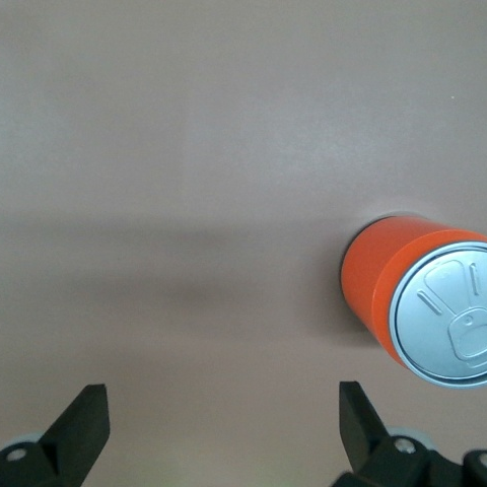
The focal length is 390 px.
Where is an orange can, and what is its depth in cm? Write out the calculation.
Location: (448, 301)
Edge pixels: (398, 362), (481, 234)
Size in pixels = sqrt((481 - 398)^2 + (362 - 234)^2) = 153 px
Real size: about 16.6 cm
Distance = focal length * real size / size in pixels = 390 * 16.6 / 153 = 42.3 cm
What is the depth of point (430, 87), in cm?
57.0
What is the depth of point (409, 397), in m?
0.65
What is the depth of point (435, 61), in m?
0.56
